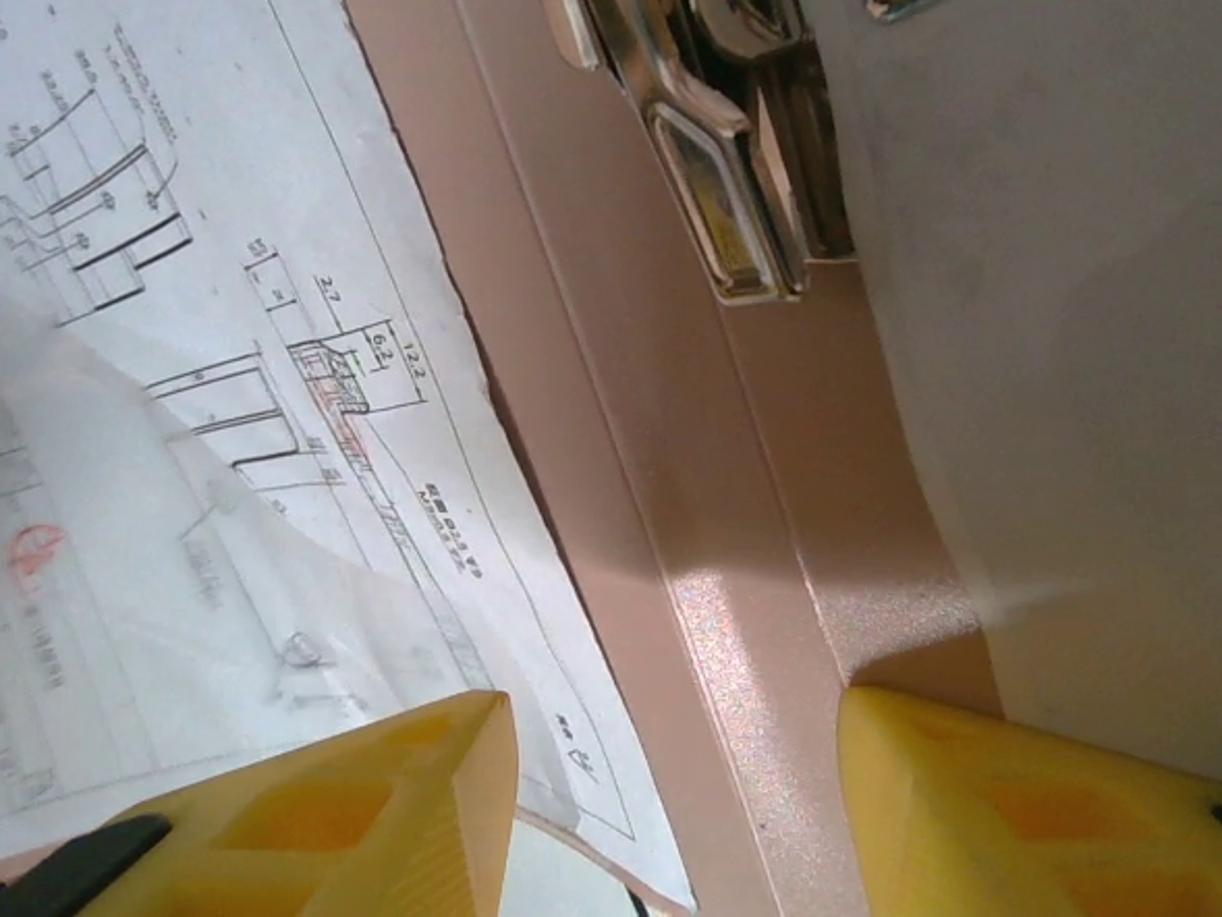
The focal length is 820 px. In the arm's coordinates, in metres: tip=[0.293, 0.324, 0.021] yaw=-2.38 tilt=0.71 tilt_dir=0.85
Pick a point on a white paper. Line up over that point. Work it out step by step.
White paper: pixel (274, 534)
Where the gripper would land: (725, 686)
Gap right in the picture: about -0.111 m
Gap up in the picture: about -0.025 m (measured in the arm's xy plane; from this camera angle, the point appears above the landing spot)
Picture right, in the arm's axes = (cos(yaw), sin(yaw)) = (cos(-2.38), sin(-2.38)) = (-0.724, -0.690)
Picture up, in the arm's axes = (-sin(yaw), cos(yaw)) = (0.690, -0.724)
Move = gap right * picture right + gap up * picture up = -0.111 * (-0.724, -0.690) + (-0.025) * (0.690, -0.724) = (0.063, 0.095) m
Target = tip + move = (0.293, 0.324) + (0.063, 0.095) = (0.356, 0.419) m
Distance to move = sqrt(0.063^2 + 0.095^2) = 0.114 m
Already lined up (within 0.02 m)? 0.114 >= 0.02, so no
